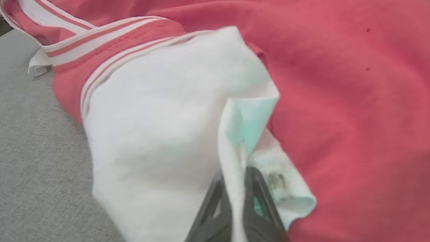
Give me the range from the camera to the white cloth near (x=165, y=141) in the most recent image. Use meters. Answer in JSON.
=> {"answer_m": 0.098}
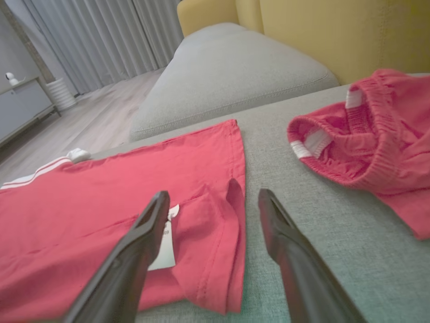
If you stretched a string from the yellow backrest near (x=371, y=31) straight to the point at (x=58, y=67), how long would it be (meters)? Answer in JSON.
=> {"answer_m": 4.084}
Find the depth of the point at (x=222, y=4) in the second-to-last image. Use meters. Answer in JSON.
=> {"answer_m": 0.193}
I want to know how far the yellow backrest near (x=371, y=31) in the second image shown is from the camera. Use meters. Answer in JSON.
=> {"answer_m": 0.434}
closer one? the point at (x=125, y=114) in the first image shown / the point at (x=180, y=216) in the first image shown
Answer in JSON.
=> {"answer": "point at (x=180, y=216) in the first image shown"}
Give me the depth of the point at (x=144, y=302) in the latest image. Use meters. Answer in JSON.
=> {"answer_m": 0.135}
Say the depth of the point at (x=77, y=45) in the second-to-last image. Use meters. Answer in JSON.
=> {"answer_m": 0.212}
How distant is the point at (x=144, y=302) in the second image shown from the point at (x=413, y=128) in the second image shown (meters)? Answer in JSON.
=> {"answer_m": 0.224}
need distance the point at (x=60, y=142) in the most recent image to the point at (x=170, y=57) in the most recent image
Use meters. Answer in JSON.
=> {"answer_m": 2.197}
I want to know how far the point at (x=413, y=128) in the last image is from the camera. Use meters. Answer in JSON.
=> {"answer_m": 0.159}
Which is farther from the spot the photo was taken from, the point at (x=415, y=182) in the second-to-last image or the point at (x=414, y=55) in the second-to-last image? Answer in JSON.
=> {"answer": "point at (x=414, y=55) in the second-to-last image"}
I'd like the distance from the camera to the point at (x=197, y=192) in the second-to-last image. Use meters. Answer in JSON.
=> {"answer_m": 0.092}
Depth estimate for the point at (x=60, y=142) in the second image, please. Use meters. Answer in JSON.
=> {"answer_m": 1.853}
